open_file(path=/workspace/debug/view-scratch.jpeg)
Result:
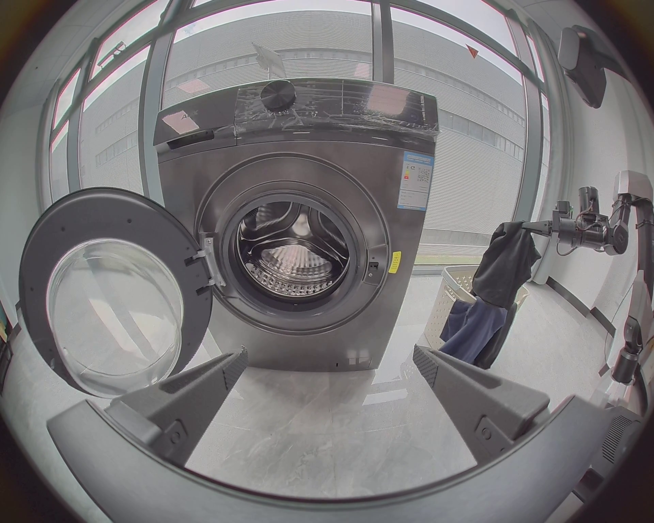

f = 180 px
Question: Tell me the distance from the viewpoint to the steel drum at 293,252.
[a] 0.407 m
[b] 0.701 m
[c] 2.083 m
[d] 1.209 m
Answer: [b] 0.701 m

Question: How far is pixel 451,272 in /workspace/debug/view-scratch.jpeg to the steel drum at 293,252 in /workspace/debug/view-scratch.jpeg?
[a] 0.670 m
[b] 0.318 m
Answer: [a] 0.670 m

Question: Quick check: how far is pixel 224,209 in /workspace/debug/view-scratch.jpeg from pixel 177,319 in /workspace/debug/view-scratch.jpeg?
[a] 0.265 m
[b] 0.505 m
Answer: [a] 0.265 m

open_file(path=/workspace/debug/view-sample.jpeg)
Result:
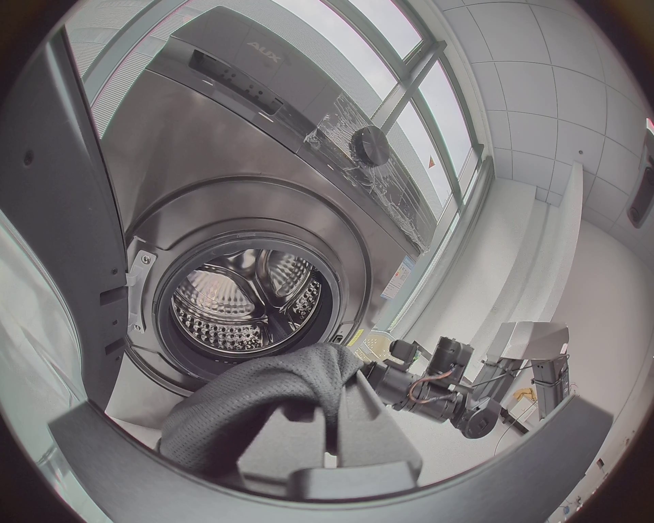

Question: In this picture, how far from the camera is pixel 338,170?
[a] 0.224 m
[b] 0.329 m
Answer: [a] 0.224 m

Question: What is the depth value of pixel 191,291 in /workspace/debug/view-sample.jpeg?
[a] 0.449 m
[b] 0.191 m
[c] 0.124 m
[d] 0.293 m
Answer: [a] 0.449 m

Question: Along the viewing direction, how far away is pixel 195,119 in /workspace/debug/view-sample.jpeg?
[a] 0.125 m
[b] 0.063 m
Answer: [a] 0.125 m

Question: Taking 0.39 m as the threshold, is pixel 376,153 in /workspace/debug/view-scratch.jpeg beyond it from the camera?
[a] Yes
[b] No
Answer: [b] No

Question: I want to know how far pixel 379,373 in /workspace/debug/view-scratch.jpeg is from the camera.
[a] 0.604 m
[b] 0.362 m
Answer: [a] 0.604 m

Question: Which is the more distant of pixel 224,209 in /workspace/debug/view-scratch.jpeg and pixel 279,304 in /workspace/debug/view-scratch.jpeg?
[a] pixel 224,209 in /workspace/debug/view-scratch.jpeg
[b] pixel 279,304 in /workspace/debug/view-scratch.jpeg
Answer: [b] pixel 279,304 in /workspace/debug/view-scratch.jpeg

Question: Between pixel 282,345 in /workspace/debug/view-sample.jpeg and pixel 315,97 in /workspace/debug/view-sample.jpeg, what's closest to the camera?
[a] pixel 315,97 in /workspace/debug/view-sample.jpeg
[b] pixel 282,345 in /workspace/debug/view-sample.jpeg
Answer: [a] pixel 315,97 in /workspace/debug/view-sample.jpeg

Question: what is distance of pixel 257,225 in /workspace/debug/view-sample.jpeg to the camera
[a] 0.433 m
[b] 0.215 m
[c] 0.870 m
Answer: [b] 0.215 m

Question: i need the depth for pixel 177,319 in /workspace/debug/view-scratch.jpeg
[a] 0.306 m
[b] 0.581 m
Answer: [a] 0.306 m

